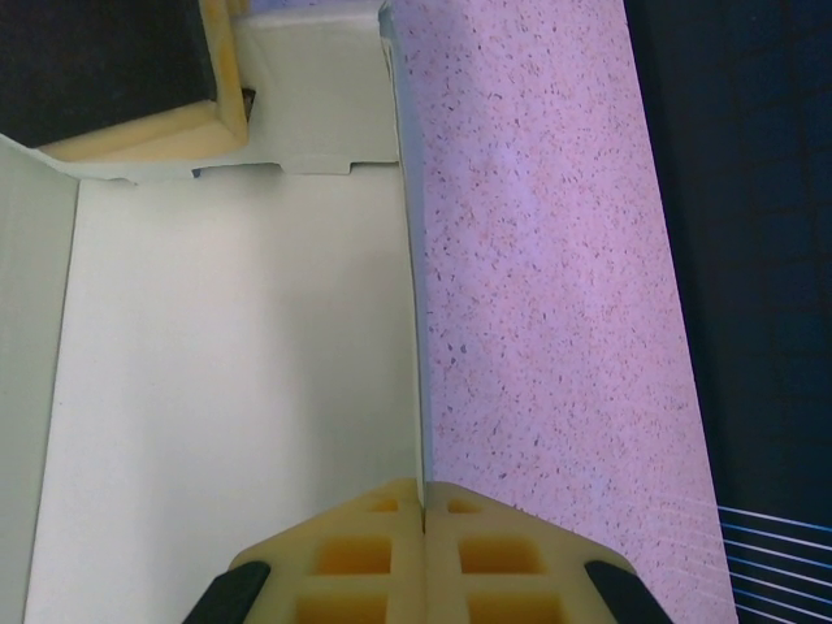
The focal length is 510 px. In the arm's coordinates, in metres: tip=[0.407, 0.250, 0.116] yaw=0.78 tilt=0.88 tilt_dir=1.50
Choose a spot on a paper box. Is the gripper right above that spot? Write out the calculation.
Paper box: pixel (215, 380)
Where the gripper would land: (213, 439)
Gap right in the image ~ 0.000 m
Gap up in the image ~ 0.020 m
Image right, in the arm's axes = (cos(yaw), sin(yaw)) = (cos(0.78), sin(0.78)) = (0.711, 0.703)
Image up, in the arm's axes = (-sin(yaw), cos(yaw)) = (-0.703, 0.711)
Move = gap right * image right + gap up * image up = 0.000 * (0.711, 0.703) + 0.020 * (-0.703, 0.711) = (-0.014, 0.014) m
Goal = tip + move = (0.407, 0.250) + (-0.014, 0.014) = (0.393, 0.264) m
Length of the move = sqrt((-0.014)**2 + 0.014**2) = 0.01980 m
Lined up (within 0.02 m)? 0.01980 < 0.02, so yes
